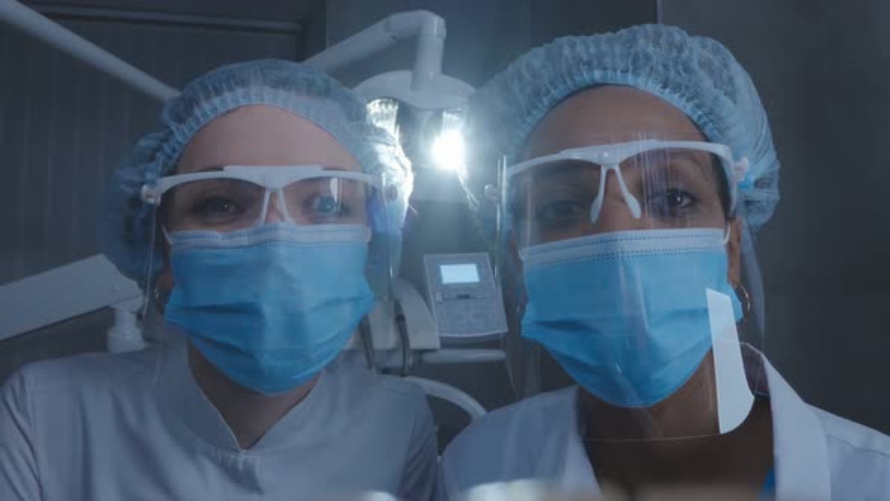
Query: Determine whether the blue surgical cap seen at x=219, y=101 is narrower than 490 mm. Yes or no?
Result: yes
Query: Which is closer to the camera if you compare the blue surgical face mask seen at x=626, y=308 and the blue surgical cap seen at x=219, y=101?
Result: blue surgical face mask
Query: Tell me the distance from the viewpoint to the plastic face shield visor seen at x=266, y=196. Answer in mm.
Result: 748
